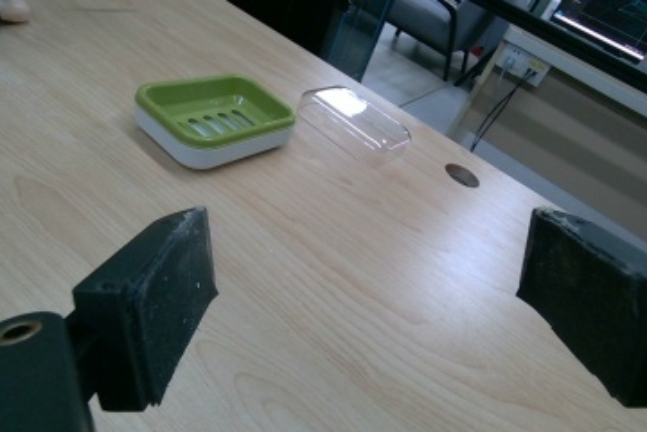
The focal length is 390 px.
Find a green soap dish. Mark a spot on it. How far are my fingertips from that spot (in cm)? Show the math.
Where the fingertips would meet: pixel (377, 238), depth ~ 11.2 cm
Green soap dish: pixel (216, 119), depth ~ 38.5 cm
Forward = object depth - fingertip depth = 38.5 - 11.2 = 27.3 cm
Right of the fingertips ~ -13.7 cm
Down from the fingertips ~ -10.1 cm
Straight-line distance = sqrt(forward**2 + right**2 + down**2) = sqrt(27.3**2 + (-13.7)**2 + (-10.1)**2) = 32.2 cm
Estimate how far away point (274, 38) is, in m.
0.642
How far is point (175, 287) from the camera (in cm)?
7.3
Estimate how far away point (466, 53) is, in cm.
268.6
